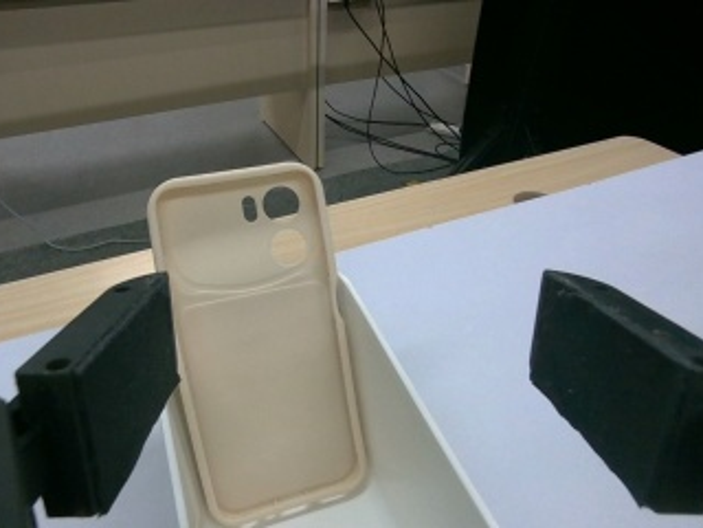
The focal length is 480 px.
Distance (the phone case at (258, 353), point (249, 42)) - 1.485 m.
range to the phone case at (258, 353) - 0.231 m.
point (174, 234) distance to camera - 0.218 m.
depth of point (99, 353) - 0.067 m.
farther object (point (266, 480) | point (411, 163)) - Point (411, 163).
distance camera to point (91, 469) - 0.064 m.
